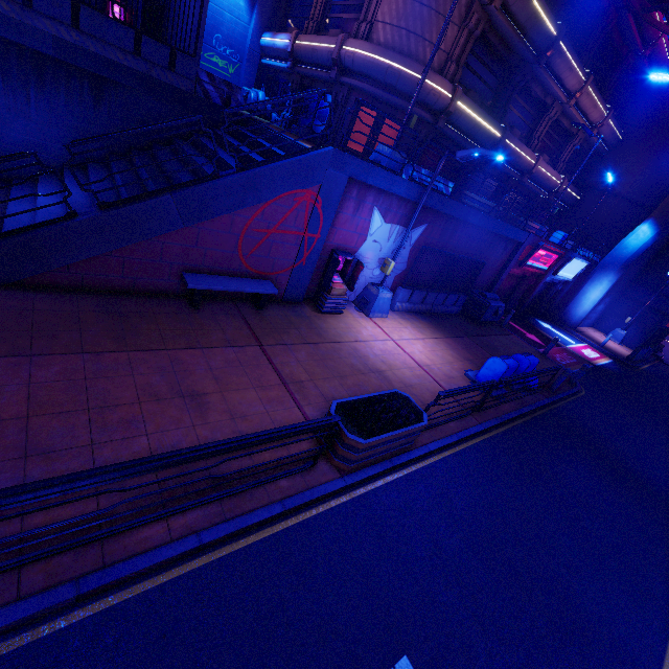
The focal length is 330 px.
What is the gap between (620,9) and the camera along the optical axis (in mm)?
18844

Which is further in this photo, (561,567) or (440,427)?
(440,427)

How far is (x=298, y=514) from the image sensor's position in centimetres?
528

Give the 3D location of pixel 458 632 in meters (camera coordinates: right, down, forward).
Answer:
(1.75, 4.21, 4.72)

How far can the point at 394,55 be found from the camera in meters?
14.7

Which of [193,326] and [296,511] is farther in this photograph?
[193,326]

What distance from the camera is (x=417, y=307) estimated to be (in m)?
14.7

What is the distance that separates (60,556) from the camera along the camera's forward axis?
367 centimetres

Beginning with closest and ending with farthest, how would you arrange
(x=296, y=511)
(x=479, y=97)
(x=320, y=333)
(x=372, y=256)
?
(x=296, y=511)
(x=320, y=333)
(x=372, y=256)
(x=479, y=97)

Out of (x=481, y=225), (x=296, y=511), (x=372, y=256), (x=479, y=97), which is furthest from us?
(x=479, y=97)

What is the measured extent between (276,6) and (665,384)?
35.4 meters

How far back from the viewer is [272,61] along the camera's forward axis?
2130cm

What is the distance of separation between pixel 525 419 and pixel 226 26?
27.4 metres

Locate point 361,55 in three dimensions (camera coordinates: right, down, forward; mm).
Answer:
(1204, -12583, 15109)

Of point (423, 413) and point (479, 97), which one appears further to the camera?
point (479, 97)

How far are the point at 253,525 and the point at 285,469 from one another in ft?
3.40

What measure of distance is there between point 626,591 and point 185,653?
26.1ft

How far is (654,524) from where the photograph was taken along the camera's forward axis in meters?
8.65

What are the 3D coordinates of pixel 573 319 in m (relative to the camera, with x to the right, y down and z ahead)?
(17.65, -1.12, 24.72)

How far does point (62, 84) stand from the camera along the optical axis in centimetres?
989

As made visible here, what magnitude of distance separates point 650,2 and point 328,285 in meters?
24.4

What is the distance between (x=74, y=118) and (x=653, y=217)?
32.7 m

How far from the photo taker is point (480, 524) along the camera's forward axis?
21.3ft
